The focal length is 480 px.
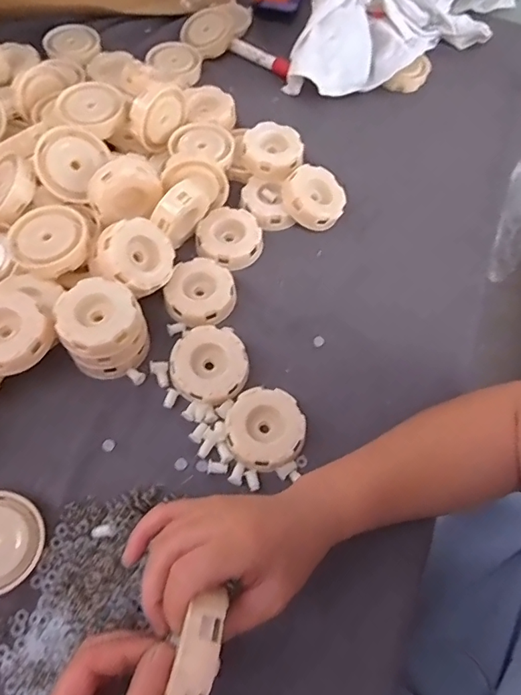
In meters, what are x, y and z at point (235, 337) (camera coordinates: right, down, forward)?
(-0.022, -0.009, 0.413)

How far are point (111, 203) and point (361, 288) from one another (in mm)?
254

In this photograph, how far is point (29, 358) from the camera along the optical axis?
36.7cm

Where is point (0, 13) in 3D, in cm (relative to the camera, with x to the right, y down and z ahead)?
(-31.7, -40.7, 57.9)

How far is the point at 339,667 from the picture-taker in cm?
34.5

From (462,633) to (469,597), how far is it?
3.3 centimetres

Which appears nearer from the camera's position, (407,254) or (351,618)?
(351,618)

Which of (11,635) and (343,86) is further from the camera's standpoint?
(343,86)

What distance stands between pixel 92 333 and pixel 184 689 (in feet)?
0.820

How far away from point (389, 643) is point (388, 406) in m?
0.183

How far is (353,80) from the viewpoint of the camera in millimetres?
589

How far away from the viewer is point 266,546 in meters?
0.259

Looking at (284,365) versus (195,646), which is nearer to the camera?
(195,646)

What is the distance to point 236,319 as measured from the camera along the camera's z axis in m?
0.447

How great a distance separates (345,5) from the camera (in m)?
0.518

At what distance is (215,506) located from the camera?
28.1cm

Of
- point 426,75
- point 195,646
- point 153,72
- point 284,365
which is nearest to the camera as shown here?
point 195,646

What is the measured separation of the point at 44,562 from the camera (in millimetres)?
346

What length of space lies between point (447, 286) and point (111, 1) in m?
0.546

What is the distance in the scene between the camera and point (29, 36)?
1.955 ft

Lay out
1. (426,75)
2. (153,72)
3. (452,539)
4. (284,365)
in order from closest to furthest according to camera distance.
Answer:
(284,365), (452,539), (153,72), (426,75)

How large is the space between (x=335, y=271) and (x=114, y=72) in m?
0.378

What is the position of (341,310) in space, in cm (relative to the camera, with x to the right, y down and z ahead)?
(8.0, -3.7, 46.8)
